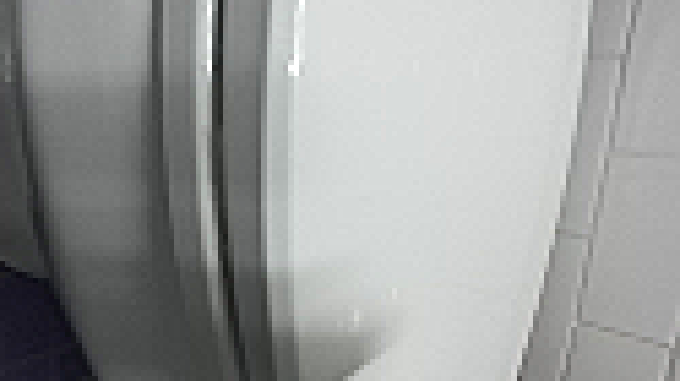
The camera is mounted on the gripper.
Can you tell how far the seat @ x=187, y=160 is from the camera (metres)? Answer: 0.135 m
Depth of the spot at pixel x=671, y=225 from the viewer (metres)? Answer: 0.408 m
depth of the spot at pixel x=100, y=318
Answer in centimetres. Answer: 17.1 cm
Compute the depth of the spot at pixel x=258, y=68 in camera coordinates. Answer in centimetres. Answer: 12.7 cm
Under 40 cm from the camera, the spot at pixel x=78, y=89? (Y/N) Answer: Y
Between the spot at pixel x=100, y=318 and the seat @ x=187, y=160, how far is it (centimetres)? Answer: 7.8 cm
